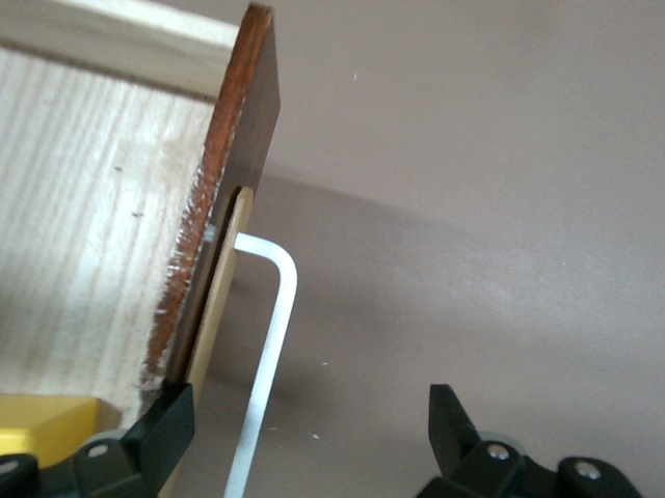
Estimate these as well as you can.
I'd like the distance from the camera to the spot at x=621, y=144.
Approximately 34 cm
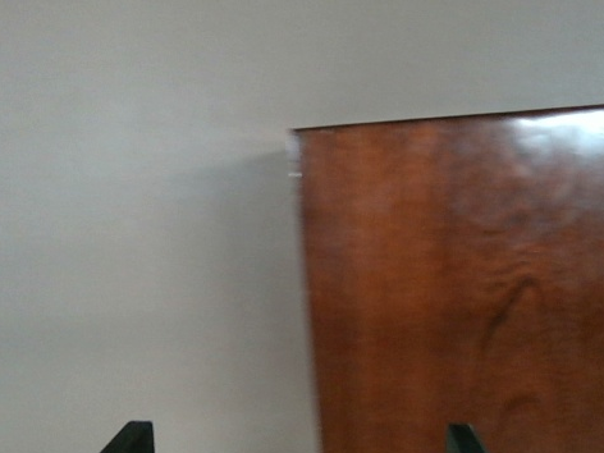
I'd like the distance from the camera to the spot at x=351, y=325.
Approximately 35 cm
